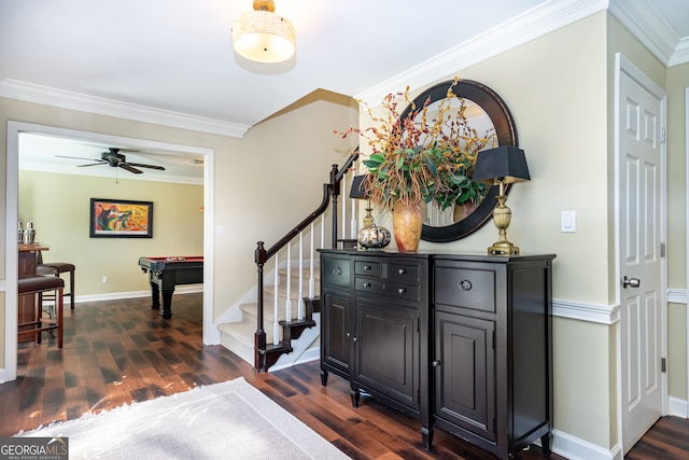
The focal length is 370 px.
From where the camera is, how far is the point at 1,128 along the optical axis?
2969 millimetres

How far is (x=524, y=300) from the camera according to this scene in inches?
69.4

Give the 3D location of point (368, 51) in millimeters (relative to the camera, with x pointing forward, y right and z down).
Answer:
(2447, 159, -1175)

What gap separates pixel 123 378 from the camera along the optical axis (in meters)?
2.96

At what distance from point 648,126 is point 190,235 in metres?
7.40

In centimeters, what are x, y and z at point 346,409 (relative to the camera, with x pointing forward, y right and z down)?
(243, 1, 117)

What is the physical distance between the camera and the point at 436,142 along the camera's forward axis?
241cm

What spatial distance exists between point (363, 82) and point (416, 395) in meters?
2.28

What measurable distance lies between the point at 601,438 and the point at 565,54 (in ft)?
6.34

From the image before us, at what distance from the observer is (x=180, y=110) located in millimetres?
3639

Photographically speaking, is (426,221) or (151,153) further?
(151,153)

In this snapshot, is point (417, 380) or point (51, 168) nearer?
point (417, 380)

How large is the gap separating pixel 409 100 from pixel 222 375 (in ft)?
8.61

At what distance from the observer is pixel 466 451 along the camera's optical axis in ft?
6.41

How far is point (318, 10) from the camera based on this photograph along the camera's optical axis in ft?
6.50

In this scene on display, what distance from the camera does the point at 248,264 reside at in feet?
14.0

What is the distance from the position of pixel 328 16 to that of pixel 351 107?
3275 mm

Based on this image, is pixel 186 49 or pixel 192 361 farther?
pixel 192 361

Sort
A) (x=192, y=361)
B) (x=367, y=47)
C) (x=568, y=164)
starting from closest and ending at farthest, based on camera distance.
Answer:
(x=568, y=164), (x=367, y=47), (x=192, y=361)

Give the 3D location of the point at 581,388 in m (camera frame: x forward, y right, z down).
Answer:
(1.87, 1.19, 0.79)

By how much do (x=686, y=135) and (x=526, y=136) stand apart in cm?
114

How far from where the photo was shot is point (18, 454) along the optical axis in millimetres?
1938

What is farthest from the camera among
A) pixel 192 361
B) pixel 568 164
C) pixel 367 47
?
pixel 192 361
